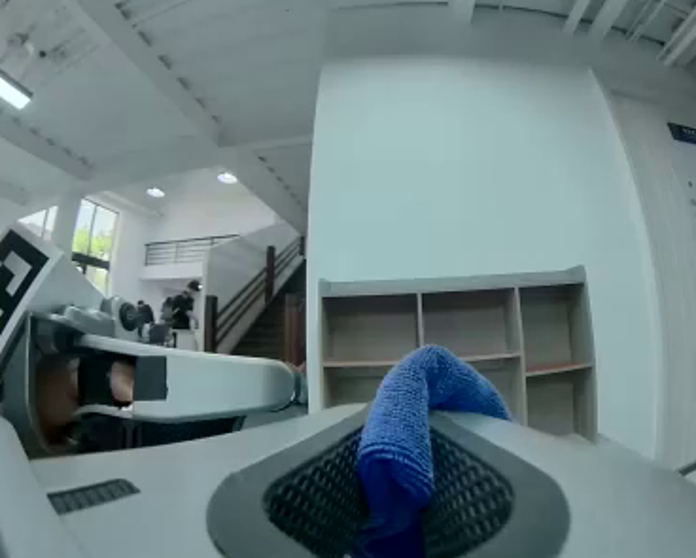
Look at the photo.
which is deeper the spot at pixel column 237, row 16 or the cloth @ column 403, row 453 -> the spot at pixel column 237, row 16
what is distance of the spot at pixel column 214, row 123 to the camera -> approximately 228.4cm
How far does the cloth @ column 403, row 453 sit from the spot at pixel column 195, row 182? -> approximately 462.5cm
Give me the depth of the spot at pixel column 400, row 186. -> approximately 103.7cm
